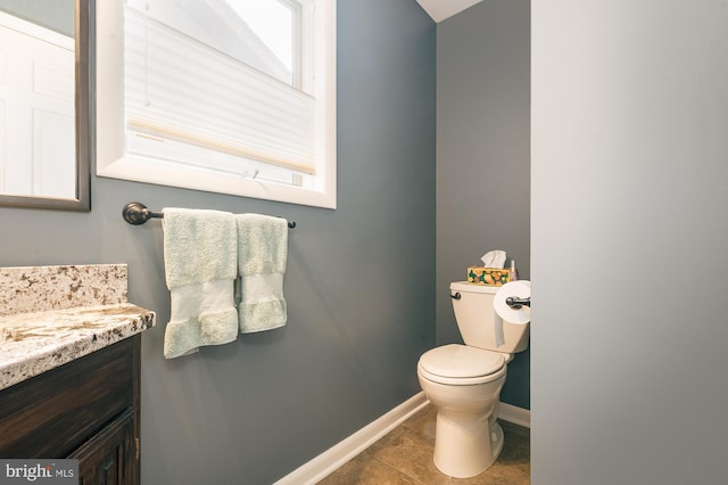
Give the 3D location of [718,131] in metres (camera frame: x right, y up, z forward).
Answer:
(0.84, 0.26, 0.75)

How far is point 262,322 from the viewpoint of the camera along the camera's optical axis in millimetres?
1123

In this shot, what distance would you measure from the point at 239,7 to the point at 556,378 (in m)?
1.84

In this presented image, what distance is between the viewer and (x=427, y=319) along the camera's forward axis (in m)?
2.18

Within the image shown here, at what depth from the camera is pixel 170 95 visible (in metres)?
1.06

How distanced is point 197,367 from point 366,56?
1.67 metres

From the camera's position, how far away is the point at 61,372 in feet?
1.56

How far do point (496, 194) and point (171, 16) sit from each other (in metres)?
1.82

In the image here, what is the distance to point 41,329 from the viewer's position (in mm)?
566

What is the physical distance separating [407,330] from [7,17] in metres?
2.00

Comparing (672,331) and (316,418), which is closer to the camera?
(672,331)

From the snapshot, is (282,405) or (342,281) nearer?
(282,405)

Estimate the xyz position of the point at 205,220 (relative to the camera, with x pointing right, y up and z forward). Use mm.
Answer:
(-499, 70, 998)

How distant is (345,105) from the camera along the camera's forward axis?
1604 millimetres

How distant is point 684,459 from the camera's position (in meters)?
0.78

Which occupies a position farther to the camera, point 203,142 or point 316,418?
point 316,418

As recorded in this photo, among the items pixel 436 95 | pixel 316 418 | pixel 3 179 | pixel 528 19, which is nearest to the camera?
pixel 3 179

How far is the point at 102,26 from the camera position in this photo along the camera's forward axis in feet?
2.84

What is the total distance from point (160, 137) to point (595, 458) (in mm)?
1625

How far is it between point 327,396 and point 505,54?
2211 mm

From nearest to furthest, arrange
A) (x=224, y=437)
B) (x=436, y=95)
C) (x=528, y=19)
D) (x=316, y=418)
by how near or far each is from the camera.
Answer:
(x=224, y=437) → (x=316, y=418) → (x=528, y=19) → (x=436, y=95)

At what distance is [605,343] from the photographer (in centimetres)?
88

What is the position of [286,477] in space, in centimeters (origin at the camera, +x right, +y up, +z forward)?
(-32, -96, 130)
